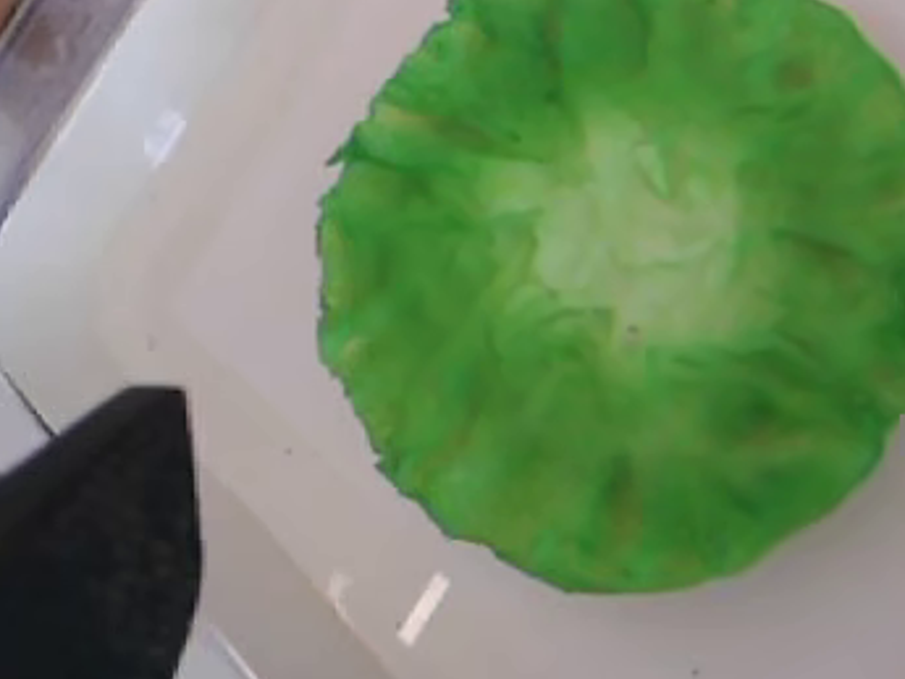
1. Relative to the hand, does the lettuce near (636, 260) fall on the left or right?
Right.
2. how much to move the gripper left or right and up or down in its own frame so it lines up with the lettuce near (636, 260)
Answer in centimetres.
Right: 1.3 centimetres / down: 2.7 centimetres.
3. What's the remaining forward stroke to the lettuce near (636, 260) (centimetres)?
Around 10.9 centimetres.
